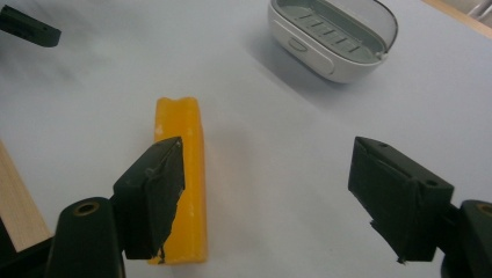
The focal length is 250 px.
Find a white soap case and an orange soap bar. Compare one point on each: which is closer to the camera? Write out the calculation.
White soap case: pixel (337, 33), depth ≈ 27.0 cm
Orange soap bar: pixel (178, 122), depth ≈ 16.7 cm
Comparison: 16.7 < 27.0
Closer to the camera: orange soap bar
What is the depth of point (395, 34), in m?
0.233
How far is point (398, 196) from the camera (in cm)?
7.1
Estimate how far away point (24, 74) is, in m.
0.260
